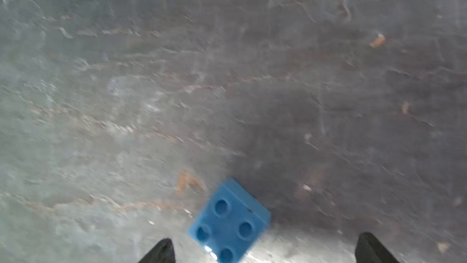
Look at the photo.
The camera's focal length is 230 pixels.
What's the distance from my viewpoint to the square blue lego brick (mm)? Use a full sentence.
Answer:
From the lens, the square blue lego brick is about 121 millimetres away.
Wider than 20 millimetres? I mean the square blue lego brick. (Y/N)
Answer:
Y
